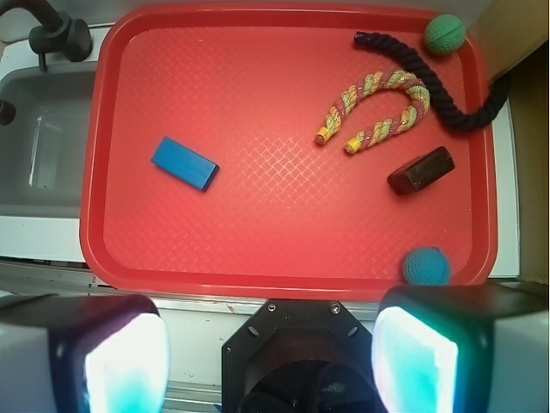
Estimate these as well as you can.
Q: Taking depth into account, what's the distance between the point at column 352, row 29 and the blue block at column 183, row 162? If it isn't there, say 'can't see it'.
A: 9.3 inches.
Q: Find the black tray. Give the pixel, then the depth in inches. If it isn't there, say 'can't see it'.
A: can't see it
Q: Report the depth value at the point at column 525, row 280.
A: 10.2 inches.
